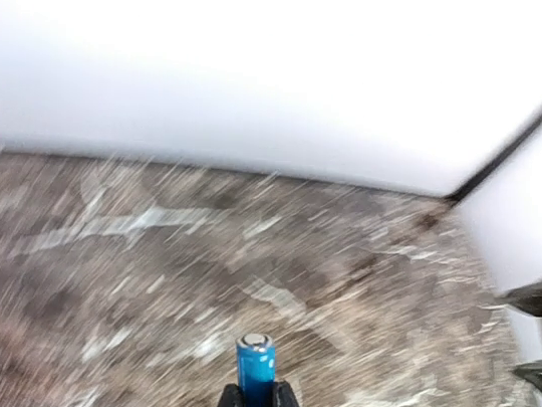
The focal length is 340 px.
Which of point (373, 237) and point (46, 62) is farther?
point (373, 237)

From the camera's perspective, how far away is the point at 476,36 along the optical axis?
43.8cm

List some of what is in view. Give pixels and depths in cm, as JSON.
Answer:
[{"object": "blue battery", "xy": [255, 366], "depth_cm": 8.4}]

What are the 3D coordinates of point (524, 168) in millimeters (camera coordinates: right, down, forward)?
(647, -94, 714)

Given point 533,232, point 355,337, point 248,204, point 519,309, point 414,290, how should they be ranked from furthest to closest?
point 533,232 > point 414,290 > point 248,204 > point 355,337 > point 519,309

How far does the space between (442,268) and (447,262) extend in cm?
3.1

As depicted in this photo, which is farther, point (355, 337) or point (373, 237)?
point (373, 237)

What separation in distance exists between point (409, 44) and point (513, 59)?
268 mm

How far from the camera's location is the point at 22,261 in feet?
0.902

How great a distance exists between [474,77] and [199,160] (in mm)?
495

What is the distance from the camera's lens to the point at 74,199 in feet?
1.134

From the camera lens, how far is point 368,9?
36.9 centimetres

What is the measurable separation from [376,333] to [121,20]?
49.1cm

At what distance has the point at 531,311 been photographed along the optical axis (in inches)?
9.98

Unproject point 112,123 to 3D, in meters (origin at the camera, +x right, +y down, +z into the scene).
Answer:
(-0.200, -0.104, 0.399)

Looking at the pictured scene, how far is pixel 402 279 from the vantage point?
0.528m

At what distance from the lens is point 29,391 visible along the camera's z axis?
0.212 metres

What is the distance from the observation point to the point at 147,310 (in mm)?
315
